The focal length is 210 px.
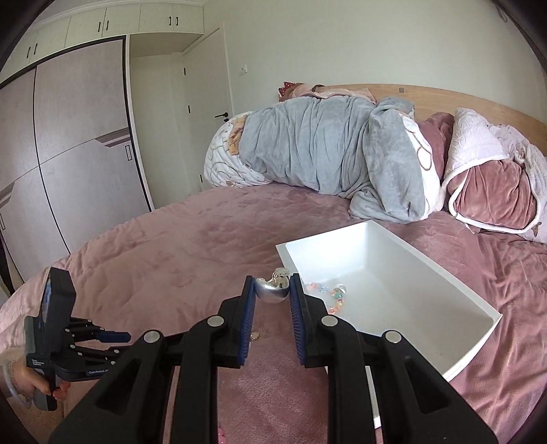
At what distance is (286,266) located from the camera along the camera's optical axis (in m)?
0.284

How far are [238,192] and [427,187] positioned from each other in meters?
0.755

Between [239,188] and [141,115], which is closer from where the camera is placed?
[239,188]

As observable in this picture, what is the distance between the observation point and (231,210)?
0.758 metres

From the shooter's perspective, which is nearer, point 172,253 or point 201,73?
point 172,253

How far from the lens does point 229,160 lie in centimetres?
92.8

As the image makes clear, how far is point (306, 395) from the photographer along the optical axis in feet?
0.619

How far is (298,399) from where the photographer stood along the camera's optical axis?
0.185 m

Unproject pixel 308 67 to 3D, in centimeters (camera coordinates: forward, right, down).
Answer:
(113.0, 24.6, -110.6)

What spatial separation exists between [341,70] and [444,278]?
1364 millimetres

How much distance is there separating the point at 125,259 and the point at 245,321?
60.9 centimetres

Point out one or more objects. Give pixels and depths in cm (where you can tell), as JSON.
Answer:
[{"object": "pastel bead bracelet", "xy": [326, 293]}, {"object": "white box", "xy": [444, 273], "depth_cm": 18.4}]

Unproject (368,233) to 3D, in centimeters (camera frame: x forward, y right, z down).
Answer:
(35.1, 17.2, 1.2)

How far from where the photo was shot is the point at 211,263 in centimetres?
49.8

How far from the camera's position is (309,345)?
6.6 centimetres

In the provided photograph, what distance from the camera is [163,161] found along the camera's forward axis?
219.4 cm

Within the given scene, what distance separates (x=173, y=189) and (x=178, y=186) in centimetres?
7.7

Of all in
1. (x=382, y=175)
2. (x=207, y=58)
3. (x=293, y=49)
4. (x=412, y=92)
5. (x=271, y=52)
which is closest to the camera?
(x=382, y=175)
